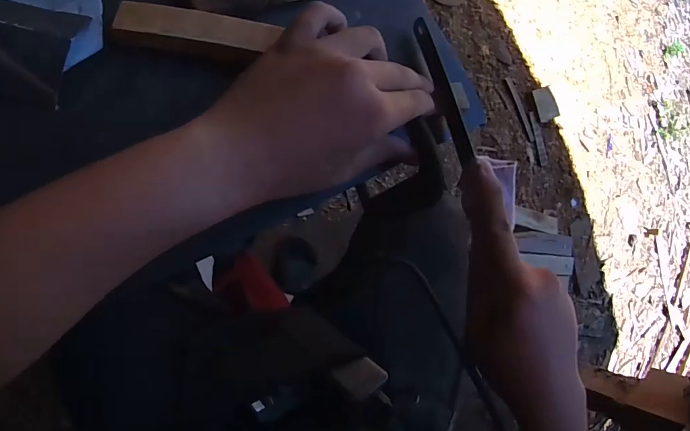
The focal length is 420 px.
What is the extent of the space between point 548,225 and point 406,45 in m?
0.580

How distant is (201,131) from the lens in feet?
0.637

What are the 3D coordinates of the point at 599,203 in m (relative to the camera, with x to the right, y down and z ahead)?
(1.011, -0.043, 1.414)

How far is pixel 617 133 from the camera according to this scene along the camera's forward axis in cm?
146.8

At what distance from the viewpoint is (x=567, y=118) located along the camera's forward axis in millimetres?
1309

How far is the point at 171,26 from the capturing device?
0.221m

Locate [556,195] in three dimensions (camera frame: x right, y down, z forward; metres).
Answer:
(0.724, -0.064, 1.286)

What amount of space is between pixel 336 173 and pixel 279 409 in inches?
9.73

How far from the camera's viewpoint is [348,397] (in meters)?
0.370

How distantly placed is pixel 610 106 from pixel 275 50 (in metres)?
1.721

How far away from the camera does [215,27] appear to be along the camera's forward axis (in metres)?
0.230

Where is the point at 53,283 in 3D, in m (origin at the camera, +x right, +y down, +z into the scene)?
(-0.152, 0.037, 0.177)

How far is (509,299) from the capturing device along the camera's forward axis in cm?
24.9

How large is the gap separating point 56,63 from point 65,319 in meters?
0.154

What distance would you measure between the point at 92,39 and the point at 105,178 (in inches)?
4.38

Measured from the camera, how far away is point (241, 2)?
0.244m

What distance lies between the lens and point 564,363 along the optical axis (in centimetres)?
23.8
